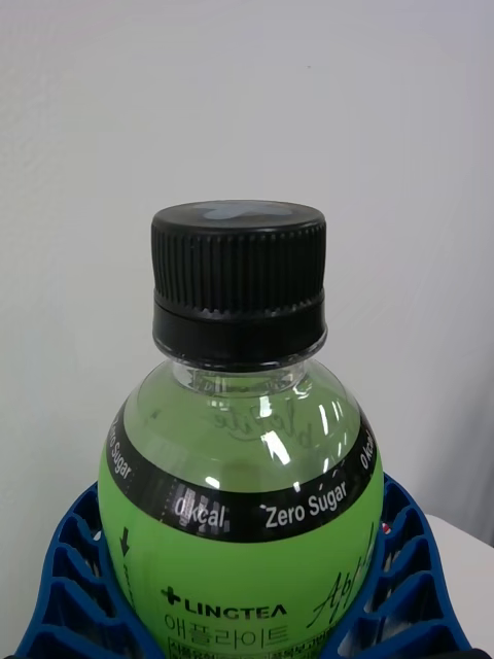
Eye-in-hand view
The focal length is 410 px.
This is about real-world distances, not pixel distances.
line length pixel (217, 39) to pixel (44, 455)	23.9 cm.
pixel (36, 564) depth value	21.1 cm.
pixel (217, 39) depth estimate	22.0 cm.
